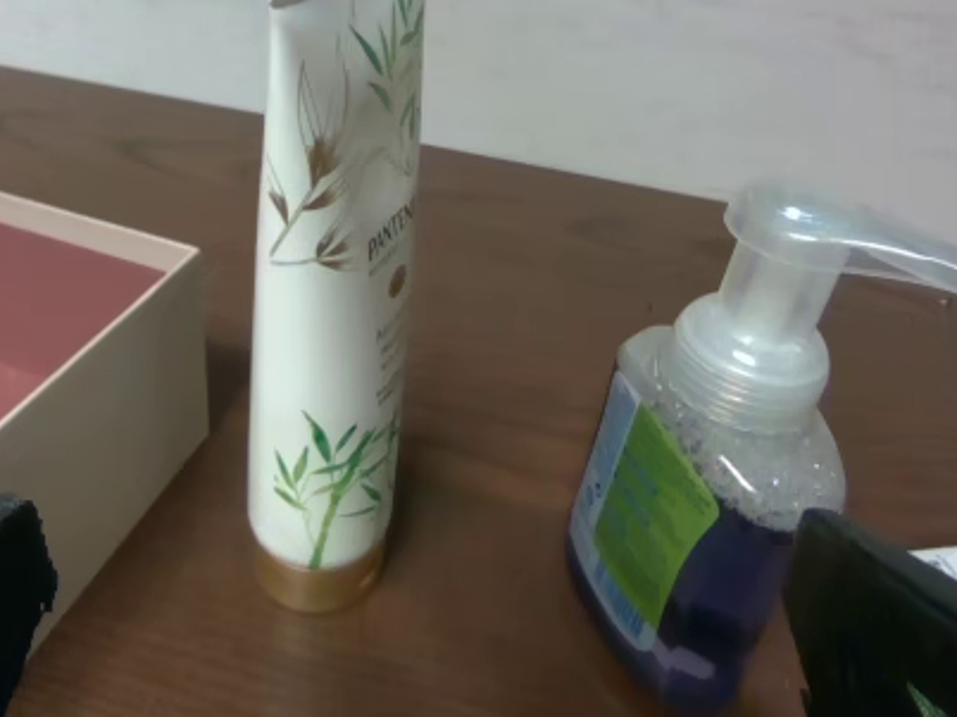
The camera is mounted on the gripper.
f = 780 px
If a cursor moved straight across the picture from left to right, would it pass the soap pump bottle seen at 724,482 before the white tube seen at 334,267?
Answer: no
Suppose the white tube seen at 334,267 and the soap pump bottle seen at 724,482 switched positions. On which side of the soap pump bottle seen at 724,482 would the white tube seen at 334,267 then be, left or right?
Answer: right
Tearing strips off a print of this image starting at its bottom, which of the white tube seen at 334,267 or the soap pump bottle seen at 724,482 is torn away first?
Answer: the soap pump bottle
